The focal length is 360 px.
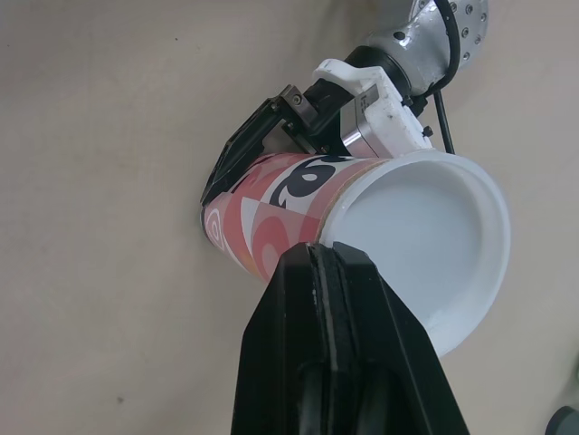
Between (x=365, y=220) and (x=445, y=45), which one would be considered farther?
(x=445, y=45)

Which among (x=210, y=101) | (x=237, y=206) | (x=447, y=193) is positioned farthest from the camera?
(x=210, y=101)

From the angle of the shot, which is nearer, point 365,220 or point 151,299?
point 365,220

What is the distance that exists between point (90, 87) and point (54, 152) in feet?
0.130

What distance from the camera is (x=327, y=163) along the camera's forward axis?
0.129m

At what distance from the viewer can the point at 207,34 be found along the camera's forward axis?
0.206 metres

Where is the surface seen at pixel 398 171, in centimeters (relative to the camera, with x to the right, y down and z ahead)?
(3.4, -1.5, 11.3)

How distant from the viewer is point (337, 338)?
62mm

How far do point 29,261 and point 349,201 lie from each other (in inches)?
7.45

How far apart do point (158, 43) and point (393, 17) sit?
133mm

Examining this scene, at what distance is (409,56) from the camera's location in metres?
0.193

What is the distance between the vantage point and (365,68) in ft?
0.589

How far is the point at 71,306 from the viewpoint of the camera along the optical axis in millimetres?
209

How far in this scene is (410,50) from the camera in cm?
19.2

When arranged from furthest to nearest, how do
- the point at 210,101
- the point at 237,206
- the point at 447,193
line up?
the point at 210,101, the point at 237,206, the point at 447,193

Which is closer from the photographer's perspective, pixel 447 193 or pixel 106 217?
pixel 447 193

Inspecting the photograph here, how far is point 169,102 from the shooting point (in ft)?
0.673

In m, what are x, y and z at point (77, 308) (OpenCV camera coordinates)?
(-0.129, 0.054, 0.211)

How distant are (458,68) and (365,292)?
199 mm

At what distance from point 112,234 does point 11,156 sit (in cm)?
6.3

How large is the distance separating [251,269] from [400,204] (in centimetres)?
7.3

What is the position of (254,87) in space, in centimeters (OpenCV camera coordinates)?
(-2.3, -8.3, 22.4)

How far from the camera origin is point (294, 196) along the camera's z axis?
0.411ft
